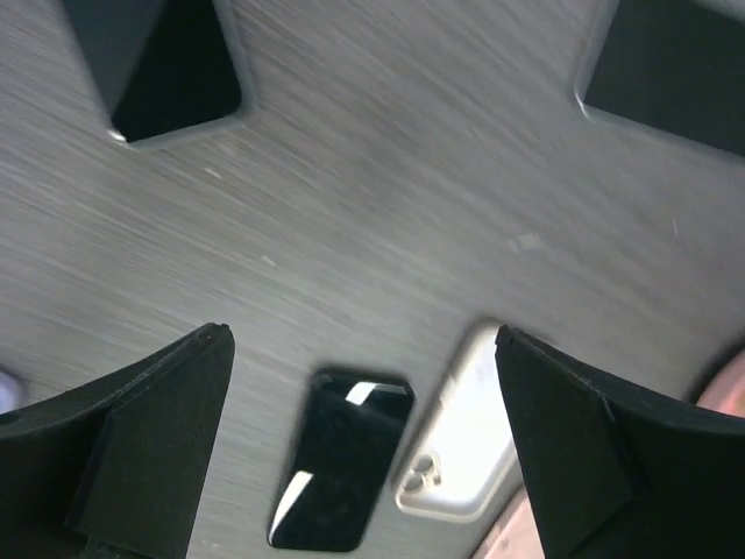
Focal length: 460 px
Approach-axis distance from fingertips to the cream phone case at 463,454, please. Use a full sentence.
The forward distance from the fingertips along the gripper's pointing direction to the cream phone case at 463,454 is 34 millimetres.
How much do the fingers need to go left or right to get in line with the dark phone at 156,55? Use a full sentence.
Measured left/right from the fingertips, the dark phone at 156,55 sits 99 millimetres left.
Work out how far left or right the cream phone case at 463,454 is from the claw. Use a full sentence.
Measured left/right from the fingertips, the cream phone case at 463,454 sits 70 millimetres right.
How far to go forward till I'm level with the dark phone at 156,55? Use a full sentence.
Along the tool axis, the dark phone at 156,55 sits beyond the tool tip by 140 millimetres.
